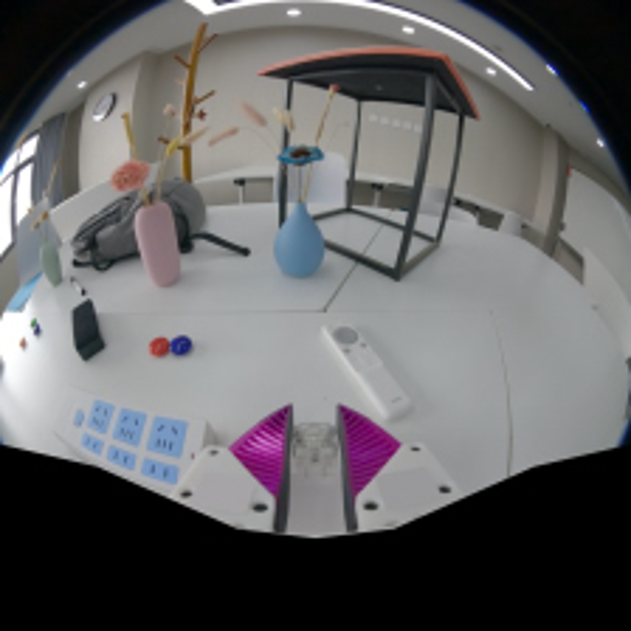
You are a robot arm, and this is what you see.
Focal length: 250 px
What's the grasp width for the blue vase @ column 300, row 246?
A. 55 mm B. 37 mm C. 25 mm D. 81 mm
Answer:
D
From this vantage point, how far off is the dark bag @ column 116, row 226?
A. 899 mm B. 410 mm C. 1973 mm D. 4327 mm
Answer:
B
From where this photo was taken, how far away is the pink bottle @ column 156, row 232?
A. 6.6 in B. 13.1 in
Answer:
B
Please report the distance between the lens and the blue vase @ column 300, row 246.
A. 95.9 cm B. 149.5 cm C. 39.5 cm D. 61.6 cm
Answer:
C
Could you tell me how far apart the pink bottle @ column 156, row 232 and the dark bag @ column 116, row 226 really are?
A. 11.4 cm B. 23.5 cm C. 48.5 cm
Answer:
B
